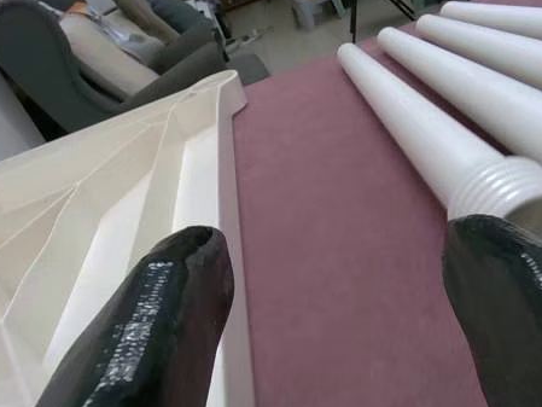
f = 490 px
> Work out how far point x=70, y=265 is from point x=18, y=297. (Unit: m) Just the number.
0.05
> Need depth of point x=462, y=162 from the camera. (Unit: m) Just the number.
0.21
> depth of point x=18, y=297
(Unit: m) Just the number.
0.27
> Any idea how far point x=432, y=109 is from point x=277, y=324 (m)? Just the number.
0.16
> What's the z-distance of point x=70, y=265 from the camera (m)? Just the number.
0.32
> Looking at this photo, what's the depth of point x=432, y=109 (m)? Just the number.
0.28
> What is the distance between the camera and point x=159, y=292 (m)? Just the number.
0.07
